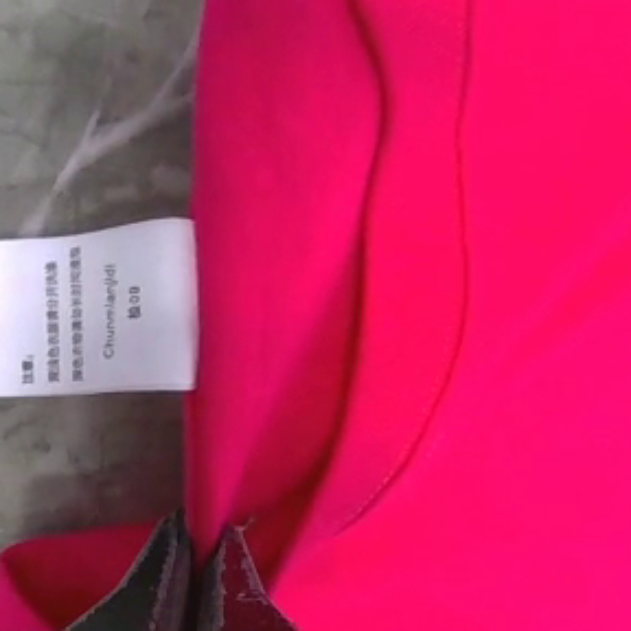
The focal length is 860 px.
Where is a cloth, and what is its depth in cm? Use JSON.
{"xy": [566, 406], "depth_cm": 20.0}
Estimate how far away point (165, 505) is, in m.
0.193
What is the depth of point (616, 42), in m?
0.159
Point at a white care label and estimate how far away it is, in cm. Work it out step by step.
Location: (90, 312)
Edges: (63, 238), (71, 393)
Size in pixels = √((71 - 63)² + (393 - 238)²) = 155 px
True size ≈ 3.0 cm
Distance = focal length × true size / size in pixels = 860 × 3.0 / 155 = 16.6 cm
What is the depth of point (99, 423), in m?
0.177
